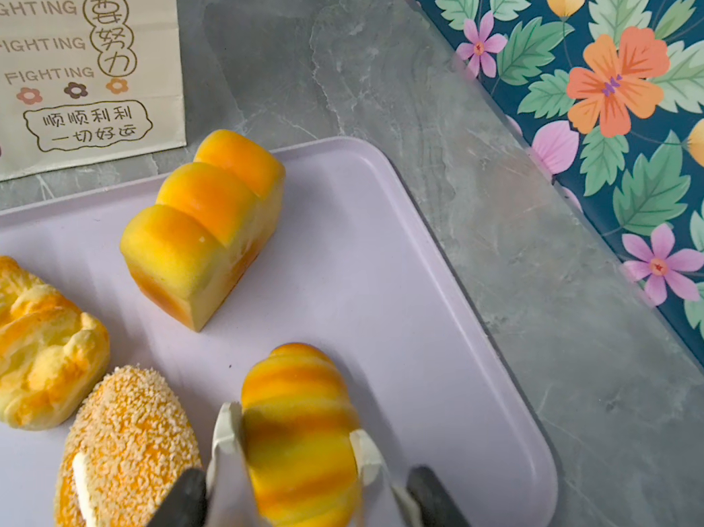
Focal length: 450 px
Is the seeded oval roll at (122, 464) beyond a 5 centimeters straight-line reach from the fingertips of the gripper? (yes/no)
yes
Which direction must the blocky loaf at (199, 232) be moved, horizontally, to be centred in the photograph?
right
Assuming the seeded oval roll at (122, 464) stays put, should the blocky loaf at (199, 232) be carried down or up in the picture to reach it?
down
